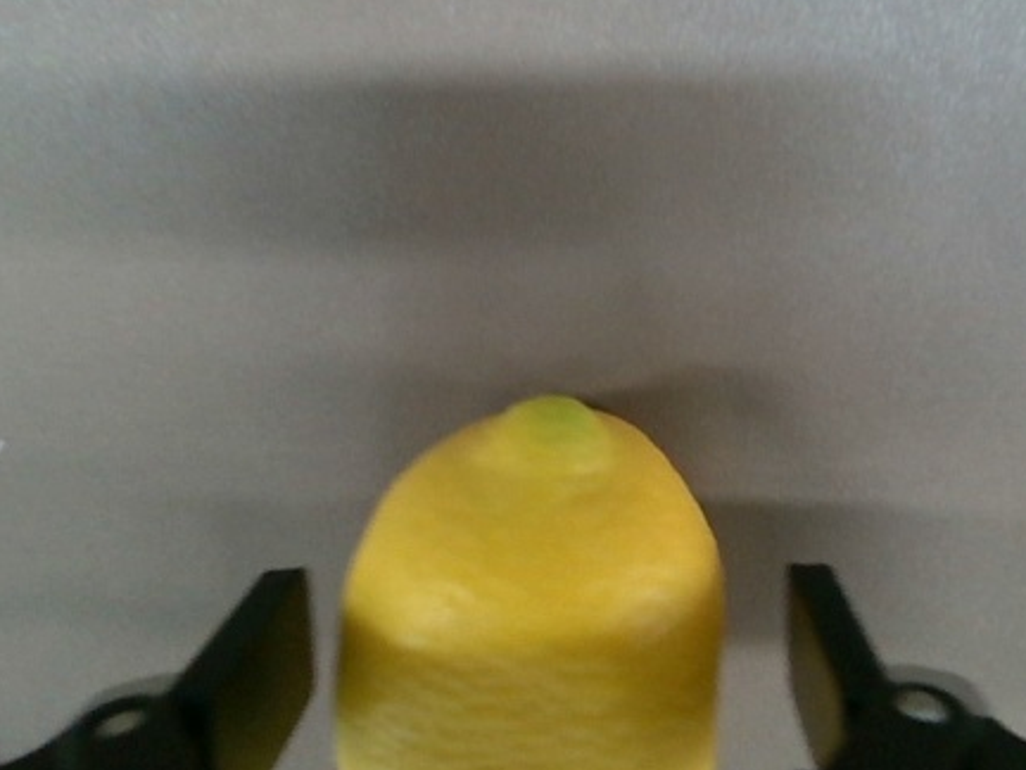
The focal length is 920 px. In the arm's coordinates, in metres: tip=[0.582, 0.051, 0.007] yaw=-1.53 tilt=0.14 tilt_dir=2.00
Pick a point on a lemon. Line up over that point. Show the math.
Lemon: at (533, 611)
Going straight down, the gripper lands at: (548, 592)
Offset right in the image ≈ 0.006 m
Offset up in the image ≈ 0.019 m (measured in the arm's xy plane; from this camera angle, the point appears below the landing spot)
Image right, in the arm's axes = (cos(yaw), sin(yaw)) = (cos(-1.53), sin(-1.53)) = (0.041, -0.999)
Image up, in the arm's axes = (-sin(yaw), cos(yaw)) = (0.999, 0.041)
Move = offset right × image right + offset up × image up = 0.006 × (0.041, -0.999) + 0.019 × (0.999, 0.041) = (0.019, -0.005) m
Target = tip + move = (0.582, 0.051) + (0.019, -0.005) = (0.601, 0.046) m
Distance to move = √(0.019² + (-0.005)²) = 0.01965 m
Already lined up (within 0.02 m)? 0.01965 < 0.02, so yes
